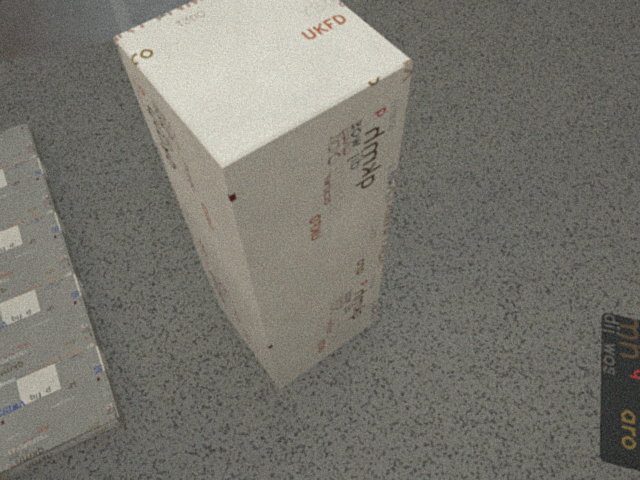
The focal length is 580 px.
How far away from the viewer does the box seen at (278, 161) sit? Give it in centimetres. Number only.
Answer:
16.9
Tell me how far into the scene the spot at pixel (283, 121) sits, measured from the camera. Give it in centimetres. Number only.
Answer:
16.2
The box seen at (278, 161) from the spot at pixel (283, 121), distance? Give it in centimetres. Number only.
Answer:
1.2
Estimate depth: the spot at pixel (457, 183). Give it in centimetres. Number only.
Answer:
39.3
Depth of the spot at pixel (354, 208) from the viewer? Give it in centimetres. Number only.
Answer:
22.0
